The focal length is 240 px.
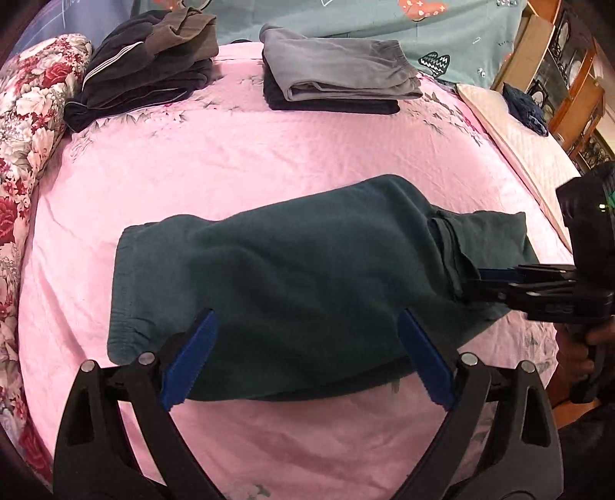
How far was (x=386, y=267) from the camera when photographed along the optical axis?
18.0 cm

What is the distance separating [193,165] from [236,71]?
0.842 feet

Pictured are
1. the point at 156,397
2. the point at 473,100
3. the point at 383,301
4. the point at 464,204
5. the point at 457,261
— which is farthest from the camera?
the point at 473,100

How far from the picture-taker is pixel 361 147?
284 mm

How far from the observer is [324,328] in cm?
15.0

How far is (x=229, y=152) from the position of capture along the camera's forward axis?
23.9cm

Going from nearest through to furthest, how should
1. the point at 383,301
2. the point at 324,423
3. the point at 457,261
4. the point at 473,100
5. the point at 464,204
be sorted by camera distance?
1. the point at 324,423
2. the point at 383,301
3. the point at 457,261
4. the point at 464,204
5. the point at 473,100

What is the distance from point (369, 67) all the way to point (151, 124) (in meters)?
0.33

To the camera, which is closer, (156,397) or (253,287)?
(156,397)

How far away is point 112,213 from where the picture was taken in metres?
0.18

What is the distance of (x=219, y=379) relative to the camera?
0.403 feet

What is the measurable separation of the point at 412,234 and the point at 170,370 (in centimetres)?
20.5

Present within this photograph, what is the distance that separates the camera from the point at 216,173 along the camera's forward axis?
8.76 inches

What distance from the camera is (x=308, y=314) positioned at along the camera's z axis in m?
0.15

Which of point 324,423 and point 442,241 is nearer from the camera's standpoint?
point 324,423

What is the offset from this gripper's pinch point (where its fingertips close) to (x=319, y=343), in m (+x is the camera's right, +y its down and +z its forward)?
(0.008, 0.029, 0.014)

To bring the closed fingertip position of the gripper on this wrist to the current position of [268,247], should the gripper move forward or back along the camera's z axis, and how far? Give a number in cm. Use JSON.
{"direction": "forward", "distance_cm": 3.6}

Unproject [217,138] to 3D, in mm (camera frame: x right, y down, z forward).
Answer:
(-108, -129, 248)

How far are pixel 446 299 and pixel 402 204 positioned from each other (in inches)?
3.88

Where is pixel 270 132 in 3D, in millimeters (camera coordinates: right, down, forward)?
(-47, -140, 268)

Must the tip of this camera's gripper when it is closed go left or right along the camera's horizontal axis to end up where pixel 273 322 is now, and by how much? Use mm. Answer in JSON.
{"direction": "left", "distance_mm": 22}

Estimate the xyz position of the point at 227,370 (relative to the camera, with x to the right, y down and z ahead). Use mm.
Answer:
(-50, 79, 127)

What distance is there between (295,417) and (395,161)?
0.994ft

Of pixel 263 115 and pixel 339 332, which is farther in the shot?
pixel 263 115

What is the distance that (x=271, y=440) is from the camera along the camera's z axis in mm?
114

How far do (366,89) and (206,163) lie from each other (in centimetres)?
24.4

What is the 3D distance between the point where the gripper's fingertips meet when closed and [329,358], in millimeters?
43
